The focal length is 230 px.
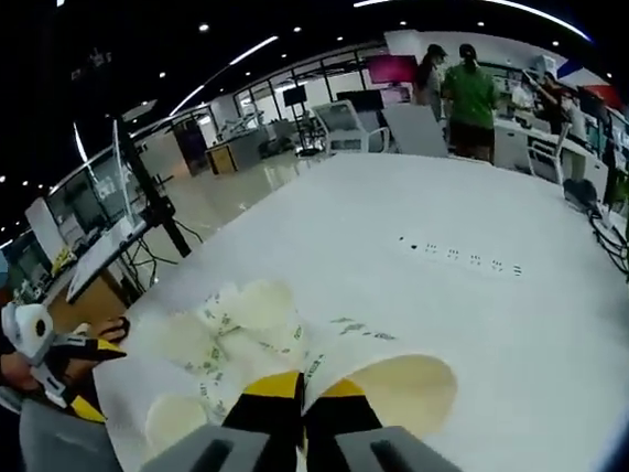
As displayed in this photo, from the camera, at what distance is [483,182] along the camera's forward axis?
1.785 feet

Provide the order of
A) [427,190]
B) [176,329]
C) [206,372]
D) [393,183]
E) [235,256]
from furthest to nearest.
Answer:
[393,183] > [427,190] > [235,256] > [176,329] > [206,372]

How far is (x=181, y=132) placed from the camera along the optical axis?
15.100ft

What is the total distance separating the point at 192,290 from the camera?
42.2 cm

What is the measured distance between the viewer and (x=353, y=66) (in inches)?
152.87

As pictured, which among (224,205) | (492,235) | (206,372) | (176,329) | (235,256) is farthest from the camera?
(224,205)

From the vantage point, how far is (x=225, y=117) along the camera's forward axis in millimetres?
5247

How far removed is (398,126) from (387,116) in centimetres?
7.7

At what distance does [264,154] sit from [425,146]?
13.408ft

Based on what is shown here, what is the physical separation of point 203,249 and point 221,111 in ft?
19.956

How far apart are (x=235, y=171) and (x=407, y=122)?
3.894 meters

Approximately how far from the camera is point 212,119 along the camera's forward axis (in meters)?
4.954

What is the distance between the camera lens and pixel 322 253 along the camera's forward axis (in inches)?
17.01

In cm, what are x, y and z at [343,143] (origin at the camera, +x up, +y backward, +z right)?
(82.5, -193.3, 26.0)

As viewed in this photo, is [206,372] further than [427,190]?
No

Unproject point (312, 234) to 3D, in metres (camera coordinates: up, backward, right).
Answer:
(0.003, -0.495, -0.005)

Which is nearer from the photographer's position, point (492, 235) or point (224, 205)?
point (492, 235)

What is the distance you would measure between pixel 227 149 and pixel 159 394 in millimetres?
4473

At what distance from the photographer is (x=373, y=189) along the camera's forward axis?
24.67 inches

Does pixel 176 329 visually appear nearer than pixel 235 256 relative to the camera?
Yes

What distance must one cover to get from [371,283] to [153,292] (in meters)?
0.495

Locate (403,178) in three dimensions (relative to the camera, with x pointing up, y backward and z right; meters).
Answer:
(0.180, -0.654, 0.273)

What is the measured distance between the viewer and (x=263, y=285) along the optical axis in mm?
268
